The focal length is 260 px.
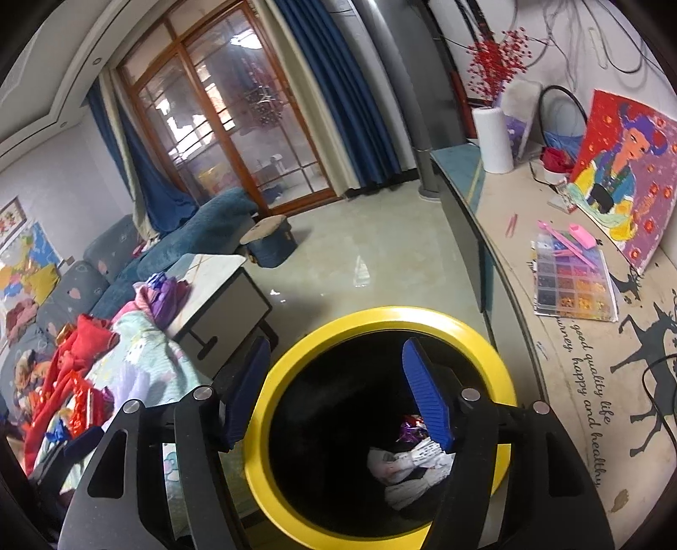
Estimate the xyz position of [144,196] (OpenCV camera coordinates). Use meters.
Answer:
(-1.940, -0.824, 1.991)

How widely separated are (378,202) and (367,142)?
1.453ft

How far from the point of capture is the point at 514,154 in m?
0.608

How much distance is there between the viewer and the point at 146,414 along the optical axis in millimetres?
60

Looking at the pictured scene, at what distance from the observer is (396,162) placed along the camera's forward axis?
68.63 inches

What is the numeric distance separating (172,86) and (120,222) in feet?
5.579

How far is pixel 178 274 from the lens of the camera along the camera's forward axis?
1.055 meters

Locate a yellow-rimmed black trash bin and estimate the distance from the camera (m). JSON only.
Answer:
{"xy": [471, 343], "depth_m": 0.222}

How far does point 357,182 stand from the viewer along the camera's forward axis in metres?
1.829

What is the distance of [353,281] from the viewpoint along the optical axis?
123.7 cm

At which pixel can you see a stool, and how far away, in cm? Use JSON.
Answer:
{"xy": [271, 241], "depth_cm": 155.7}

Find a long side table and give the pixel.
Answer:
(571, 346)

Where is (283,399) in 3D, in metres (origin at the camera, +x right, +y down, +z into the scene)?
(-0.063, 0.146, 0.283)

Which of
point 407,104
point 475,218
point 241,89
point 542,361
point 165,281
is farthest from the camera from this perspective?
point 241,89

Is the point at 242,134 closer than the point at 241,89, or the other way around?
the point at 241,89

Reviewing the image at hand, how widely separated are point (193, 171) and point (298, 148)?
1.217m

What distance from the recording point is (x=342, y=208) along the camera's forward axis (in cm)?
197.9

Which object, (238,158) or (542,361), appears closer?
(542,361)

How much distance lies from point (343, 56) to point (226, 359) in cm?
187.3

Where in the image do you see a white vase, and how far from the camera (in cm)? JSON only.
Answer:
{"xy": [493, 140], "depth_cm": 55.3}

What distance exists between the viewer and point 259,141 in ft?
6.765

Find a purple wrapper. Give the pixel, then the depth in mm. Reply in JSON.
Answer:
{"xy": [412, 423], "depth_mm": 385}

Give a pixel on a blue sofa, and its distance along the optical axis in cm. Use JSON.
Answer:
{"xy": [198, 228], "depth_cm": 167.2}
